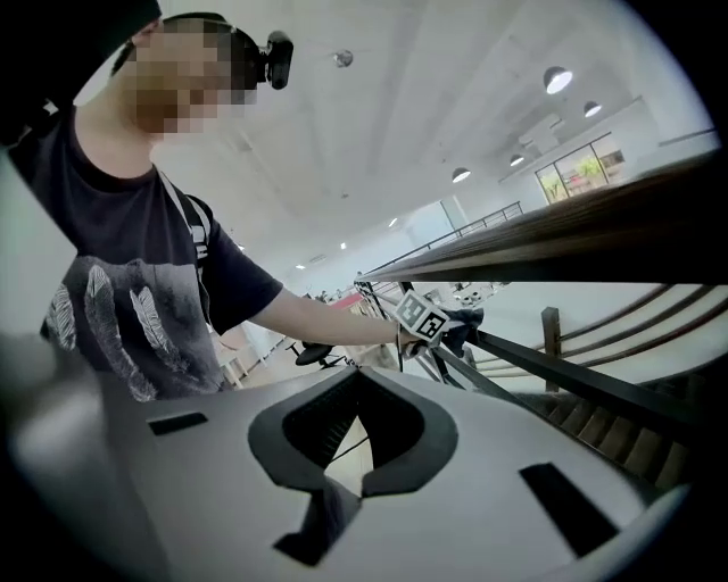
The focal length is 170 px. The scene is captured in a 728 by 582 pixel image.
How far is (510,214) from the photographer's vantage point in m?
5.126

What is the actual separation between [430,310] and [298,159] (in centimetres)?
361.6

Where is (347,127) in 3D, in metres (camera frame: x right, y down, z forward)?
(-0.264, -2.769, 2.329)

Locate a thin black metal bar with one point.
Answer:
(592, 387)

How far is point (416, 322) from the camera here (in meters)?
0.316

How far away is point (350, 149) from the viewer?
2846mm

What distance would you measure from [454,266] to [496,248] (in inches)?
4.09

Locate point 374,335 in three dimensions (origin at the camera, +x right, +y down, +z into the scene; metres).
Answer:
(0.029, 0.118, 0.408)

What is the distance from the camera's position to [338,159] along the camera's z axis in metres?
3.015

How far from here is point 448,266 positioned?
0.317m

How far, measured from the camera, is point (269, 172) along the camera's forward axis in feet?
8.614

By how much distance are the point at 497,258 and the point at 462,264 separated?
0.078 meters

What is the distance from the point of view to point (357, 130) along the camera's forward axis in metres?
2.439

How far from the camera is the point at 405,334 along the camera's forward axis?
0.382m
